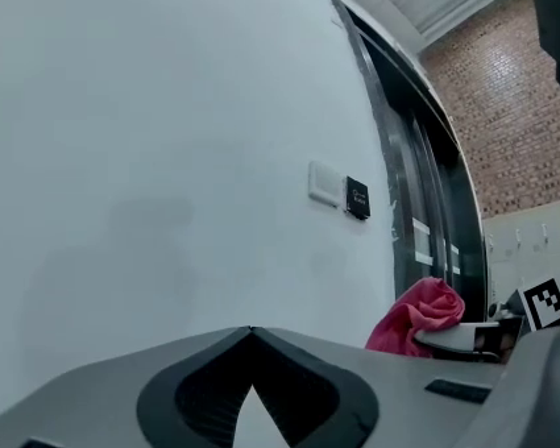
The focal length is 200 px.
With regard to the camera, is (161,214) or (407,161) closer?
(161,214)

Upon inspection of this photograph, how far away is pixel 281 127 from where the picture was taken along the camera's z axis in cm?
39.3

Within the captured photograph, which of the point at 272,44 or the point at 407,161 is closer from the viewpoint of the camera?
the point at 272,44

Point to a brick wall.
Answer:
(518, 100)

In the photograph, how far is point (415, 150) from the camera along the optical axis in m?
1.282

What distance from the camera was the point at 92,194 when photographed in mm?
191

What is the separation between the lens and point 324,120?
484 mm

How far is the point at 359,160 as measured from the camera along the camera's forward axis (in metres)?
0.526

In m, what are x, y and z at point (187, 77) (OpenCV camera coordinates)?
(-0.165, -0.278, 0.296)

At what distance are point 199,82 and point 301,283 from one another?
416 mm

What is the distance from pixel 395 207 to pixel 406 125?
4.166 ft

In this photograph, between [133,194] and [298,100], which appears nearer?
[133,194]

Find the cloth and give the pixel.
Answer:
(417,314)

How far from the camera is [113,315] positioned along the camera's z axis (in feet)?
0.594

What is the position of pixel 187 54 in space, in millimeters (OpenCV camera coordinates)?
(-177, -348, 303)

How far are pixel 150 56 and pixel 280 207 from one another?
1.255 ft

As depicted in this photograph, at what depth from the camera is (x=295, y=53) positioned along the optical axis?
507mm

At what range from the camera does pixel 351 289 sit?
0.402m

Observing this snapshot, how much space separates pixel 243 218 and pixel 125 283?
0.619ft
